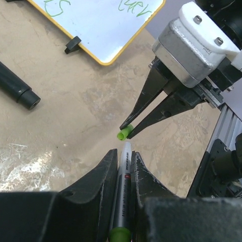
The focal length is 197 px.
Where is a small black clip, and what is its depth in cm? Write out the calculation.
Pixel: (72, 45)
Edge pixels: (65, 52), (81, 40)
Apparent span = sqrt((81 - 65)**2 + (52 - 40)**2) = 20 px
Real span ~ 4.1 cm
Depth = focal length * real span / apparent span = 197 * 4.1 / 20 = 40.4 cm
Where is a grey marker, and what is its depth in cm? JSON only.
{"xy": [122, 191], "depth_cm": 10.4}
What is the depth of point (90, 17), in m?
0.405
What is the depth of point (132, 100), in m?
0.447
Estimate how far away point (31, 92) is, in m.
0.295
